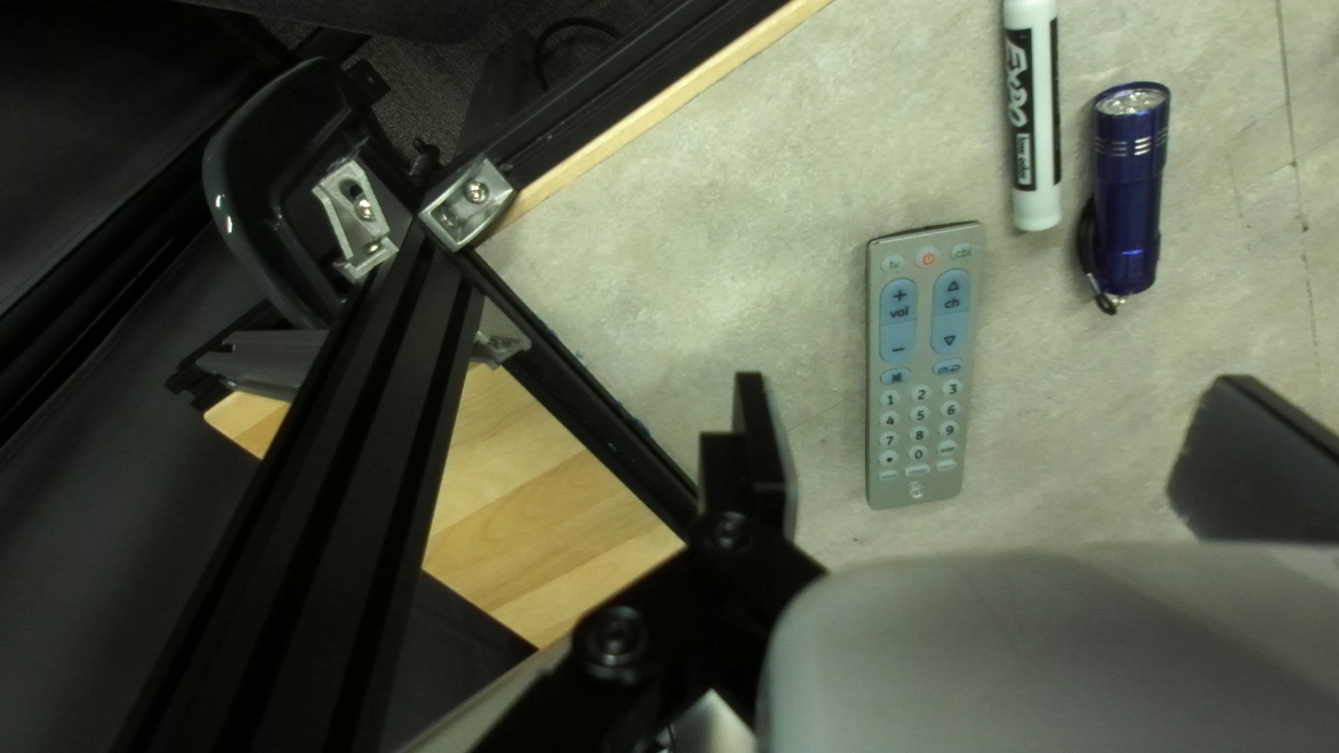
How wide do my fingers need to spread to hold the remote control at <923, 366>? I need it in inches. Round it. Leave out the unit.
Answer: 2
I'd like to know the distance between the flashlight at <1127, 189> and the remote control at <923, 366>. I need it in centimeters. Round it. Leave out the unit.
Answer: 10
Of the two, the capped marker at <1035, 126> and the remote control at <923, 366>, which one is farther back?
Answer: remote control
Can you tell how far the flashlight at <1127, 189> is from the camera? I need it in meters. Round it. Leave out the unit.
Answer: 0.29
